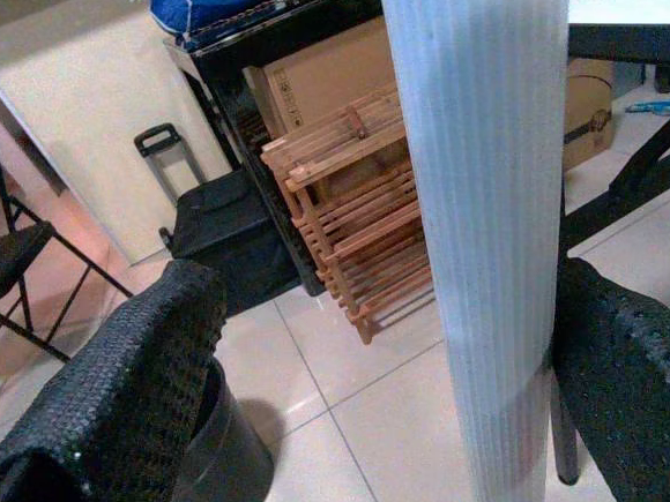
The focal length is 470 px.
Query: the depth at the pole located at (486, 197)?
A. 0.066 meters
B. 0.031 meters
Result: A. 0.066 meters
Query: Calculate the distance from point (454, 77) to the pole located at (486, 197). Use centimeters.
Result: 1.8 centimeters
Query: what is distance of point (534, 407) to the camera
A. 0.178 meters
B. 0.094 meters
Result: B. 0.094 meters
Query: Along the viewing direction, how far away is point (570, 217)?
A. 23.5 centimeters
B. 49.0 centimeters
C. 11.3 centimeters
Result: B. 49.0 centimeters
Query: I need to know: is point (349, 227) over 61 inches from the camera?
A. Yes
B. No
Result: B. No
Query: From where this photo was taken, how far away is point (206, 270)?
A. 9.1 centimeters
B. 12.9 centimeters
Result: A. 9.1 centimeters
